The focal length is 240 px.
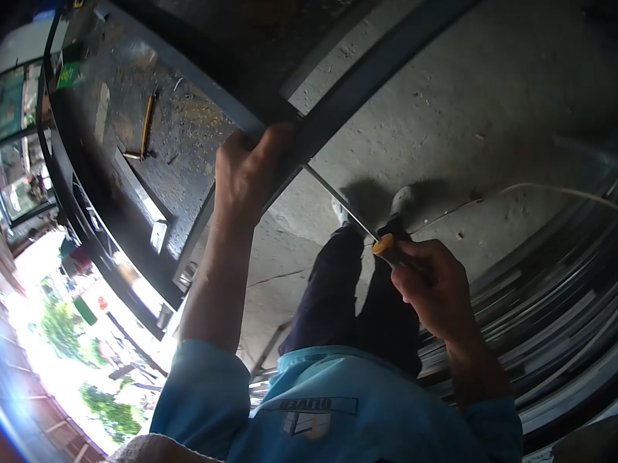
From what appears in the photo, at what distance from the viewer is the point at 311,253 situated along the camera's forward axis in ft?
4.299

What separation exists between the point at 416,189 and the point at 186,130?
872mm

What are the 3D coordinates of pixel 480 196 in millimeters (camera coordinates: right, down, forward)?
(725, -144, 810)

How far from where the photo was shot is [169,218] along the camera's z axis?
16.16 inches

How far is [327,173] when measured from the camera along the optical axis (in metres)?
0.999

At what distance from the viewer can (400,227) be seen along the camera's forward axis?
91.2 cm

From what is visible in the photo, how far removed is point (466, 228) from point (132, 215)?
1.203 metres

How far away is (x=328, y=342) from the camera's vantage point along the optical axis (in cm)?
48.3

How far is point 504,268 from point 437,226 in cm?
42.4

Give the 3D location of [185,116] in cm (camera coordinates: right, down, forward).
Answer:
(-18.5, -17.0, 29.0)

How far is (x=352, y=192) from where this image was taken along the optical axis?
99.8 cm

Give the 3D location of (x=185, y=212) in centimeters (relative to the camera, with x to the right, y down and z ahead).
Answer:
(-22.1, -3.3, 38.4)

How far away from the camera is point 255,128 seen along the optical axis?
219 millimetres

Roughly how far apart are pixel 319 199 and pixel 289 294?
0.718 m

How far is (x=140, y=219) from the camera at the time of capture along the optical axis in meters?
0.451

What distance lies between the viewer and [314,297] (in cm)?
60.4
